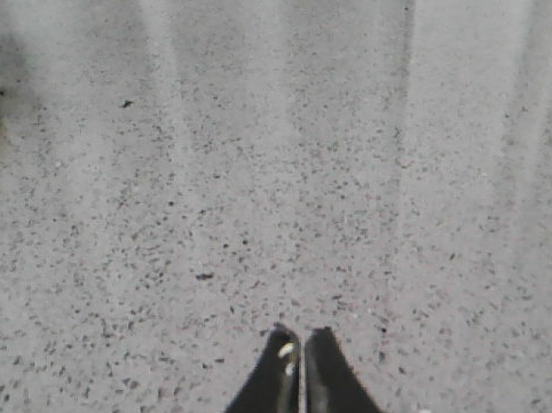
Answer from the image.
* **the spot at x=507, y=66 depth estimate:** 33.2 cm.
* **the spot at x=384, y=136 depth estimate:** 27.1 cm.
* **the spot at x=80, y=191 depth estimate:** 24.5 cm.
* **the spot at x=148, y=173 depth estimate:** 25.5 cm.
